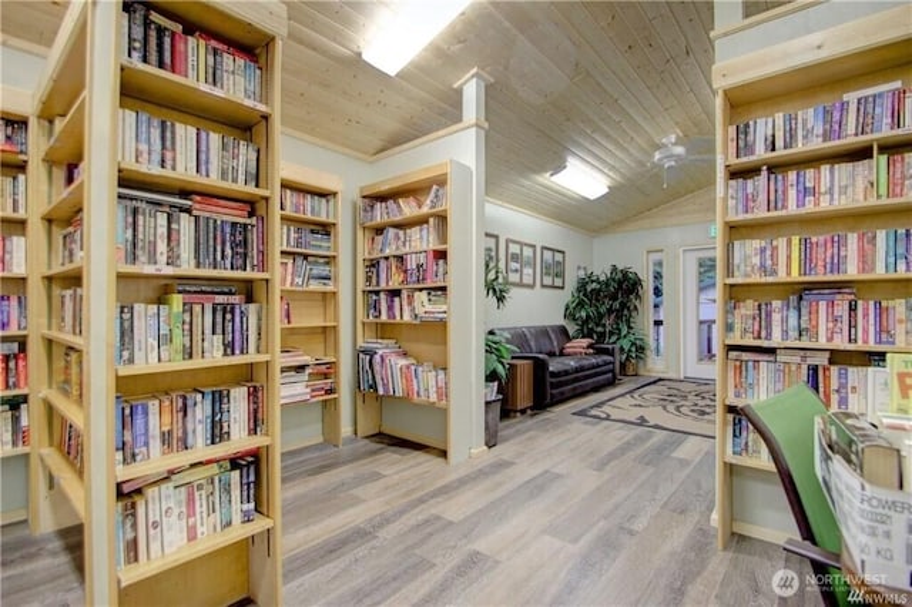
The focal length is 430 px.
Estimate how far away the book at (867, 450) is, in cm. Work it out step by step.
Opposite edges: (823, 418), (901, 489)
Real size ≈ 18.2 cm
Apparent size = √((901 - 823)² + (489 - 418)²) = 105 px
Depth = focal length · real size / apparent size = 430 · 18.2 / 105 = 74.5 cm
